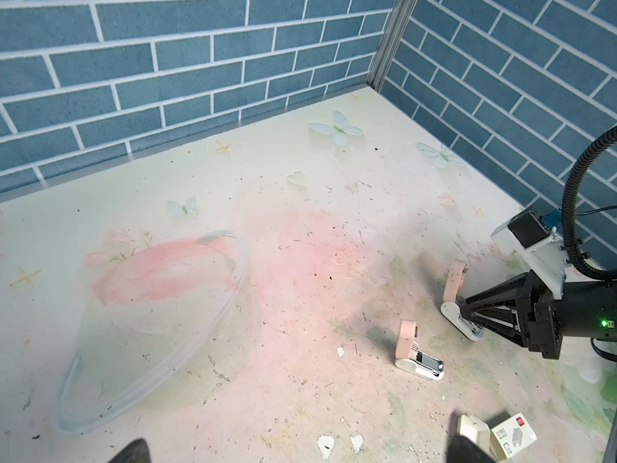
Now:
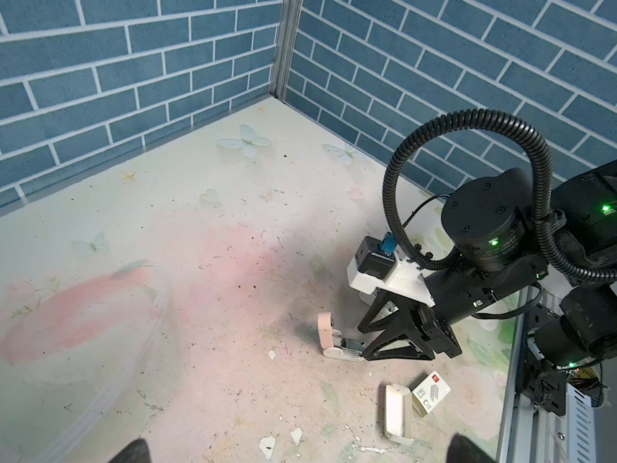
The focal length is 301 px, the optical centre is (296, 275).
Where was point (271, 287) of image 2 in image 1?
[347, 281]
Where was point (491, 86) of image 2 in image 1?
out of view
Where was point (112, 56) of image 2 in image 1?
[230, 26]
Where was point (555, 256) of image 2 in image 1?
moved
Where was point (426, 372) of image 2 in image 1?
[508, 412]
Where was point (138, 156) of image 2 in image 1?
[234, 129]
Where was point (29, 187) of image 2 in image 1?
[136, 144]
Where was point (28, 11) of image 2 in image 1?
out of view
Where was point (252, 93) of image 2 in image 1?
[349, 81]
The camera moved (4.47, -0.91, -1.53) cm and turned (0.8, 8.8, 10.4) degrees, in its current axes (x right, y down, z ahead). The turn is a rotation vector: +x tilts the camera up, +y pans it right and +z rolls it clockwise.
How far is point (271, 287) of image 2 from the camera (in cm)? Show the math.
Same point in image 1: (347, 281)
Lens distortion: small
Without the rotation = (347, 281) rotated by (-0.8, -8.8, -10.4) degrees = (301, 280)
Shift in x = 301 - 271 = 30 px
Pixels from centre = 301 - 296 = 5 px
Depth = (focal length * move right - pixels from centre * move ahead) / shift = (301 * 4.47 - 5 * (-1.53)) / 30 = (1345.47 - (-7.65)) / 30 = 1353.12 / 30 = 45.1 cm
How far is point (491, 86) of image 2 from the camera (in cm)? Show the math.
Same point in image 1: out of view, so can't triangulate
Depth by eye ≈ 58.0 cm
